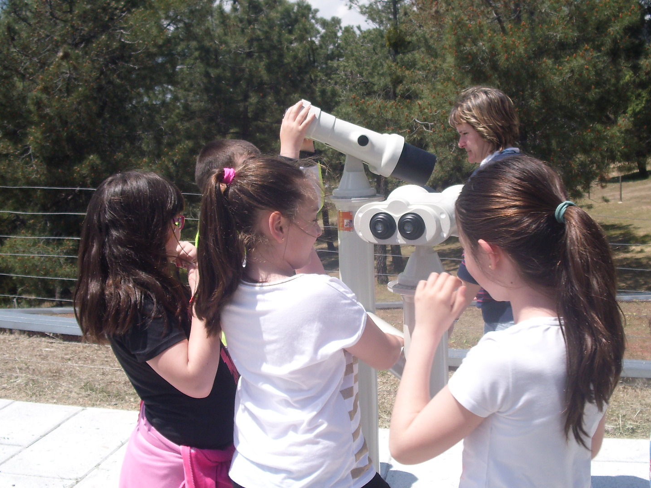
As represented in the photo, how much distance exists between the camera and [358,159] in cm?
159

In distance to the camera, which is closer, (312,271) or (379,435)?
(312,271)

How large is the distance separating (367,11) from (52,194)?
8176 mm

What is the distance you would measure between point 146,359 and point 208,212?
35 centimetres

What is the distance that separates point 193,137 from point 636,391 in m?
8.72

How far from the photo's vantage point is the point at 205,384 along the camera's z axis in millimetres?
1236

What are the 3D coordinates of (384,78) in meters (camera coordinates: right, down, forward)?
(1.12, -3.12, 10.98)

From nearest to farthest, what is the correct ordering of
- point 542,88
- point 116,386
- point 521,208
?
1. point 521,208
2. point 116,386
3. point 542,88

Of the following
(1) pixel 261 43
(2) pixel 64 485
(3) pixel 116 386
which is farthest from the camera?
(1) pixel 261 43

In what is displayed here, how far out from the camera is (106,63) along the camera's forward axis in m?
9.62

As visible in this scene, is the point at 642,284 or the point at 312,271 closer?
the point at 312,271

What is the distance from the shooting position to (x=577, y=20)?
25.8 feet

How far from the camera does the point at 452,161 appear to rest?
321 inches

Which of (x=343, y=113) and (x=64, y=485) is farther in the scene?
(x=343, y=113)

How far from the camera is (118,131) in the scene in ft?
32.0

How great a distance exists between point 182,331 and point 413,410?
0.56 meters

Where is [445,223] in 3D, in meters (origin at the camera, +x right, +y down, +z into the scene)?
(0.27, -0.05, 1.29)

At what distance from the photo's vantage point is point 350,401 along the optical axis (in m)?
1.18

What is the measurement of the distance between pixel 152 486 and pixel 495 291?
0.92m

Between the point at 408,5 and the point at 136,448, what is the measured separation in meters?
12.7

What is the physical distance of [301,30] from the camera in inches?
459

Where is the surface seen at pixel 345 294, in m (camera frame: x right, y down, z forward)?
(0.04, 0.10, 1.11)

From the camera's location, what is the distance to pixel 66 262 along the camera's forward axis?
8328 millimetres
